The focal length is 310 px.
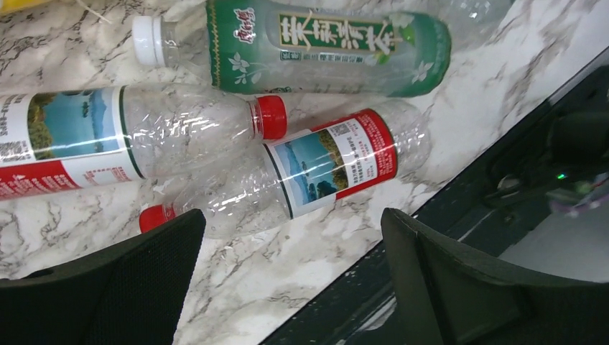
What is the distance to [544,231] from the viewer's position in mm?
382

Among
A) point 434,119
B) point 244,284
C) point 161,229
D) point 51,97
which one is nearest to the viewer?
point 161,229

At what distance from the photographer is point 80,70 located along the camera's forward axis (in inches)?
8.69

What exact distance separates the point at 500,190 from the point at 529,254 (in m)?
0.111

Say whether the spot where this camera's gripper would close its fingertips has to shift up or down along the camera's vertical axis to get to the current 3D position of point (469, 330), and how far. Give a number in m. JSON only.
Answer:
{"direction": "down", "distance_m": 0.018}

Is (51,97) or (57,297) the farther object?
(51,97)

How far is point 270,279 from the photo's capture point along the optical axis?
0.295 metres

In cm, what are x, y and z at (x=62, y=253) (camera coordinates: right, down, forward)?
(-19.1, 6.0, 24.1)

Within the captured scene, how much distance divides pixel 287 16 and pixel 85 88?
0.156 meters

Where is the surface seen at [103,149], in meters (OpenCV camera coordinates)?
(-0.119, -0.016, 0.180)

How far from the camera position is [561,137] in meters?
0.334

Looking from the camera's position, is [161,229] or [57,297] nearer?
[57,297]

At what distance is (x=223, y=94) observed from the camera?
219 millimetres

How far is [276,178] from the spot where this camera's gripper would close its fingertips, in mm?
70

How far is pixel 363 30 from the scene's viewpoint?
213 mm

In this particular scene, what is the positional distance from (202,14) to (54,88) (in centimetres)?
12.5

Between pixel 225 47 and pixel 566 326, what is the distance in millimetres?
194

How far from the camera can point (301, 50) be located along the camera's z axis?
0.656ft

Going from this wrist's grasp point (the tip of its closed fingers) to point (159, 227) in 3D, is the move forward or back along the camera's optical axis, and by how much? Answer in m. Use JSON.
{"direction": "back", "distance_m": 0.036}

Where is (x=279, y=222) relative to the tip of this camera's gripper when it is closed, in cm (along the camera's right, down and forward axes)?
(-1.4, 1.7, 9.0)

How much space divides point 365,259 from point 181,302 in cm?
23.0

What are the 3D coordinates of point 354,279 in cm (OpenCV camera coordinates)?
(4.9, 10.7, 32.2)

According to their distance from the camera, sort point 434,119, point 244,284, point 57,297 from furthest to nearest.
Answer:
point 434,119
point 244,284
point 57,297

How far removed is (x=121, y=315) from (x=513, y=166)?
38.4cm

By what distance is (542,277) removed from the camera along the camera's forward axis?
68 mm

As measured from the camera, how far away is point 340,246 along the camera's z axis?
0.310 meters

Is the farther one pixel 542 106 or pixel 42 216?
pixel 542 106
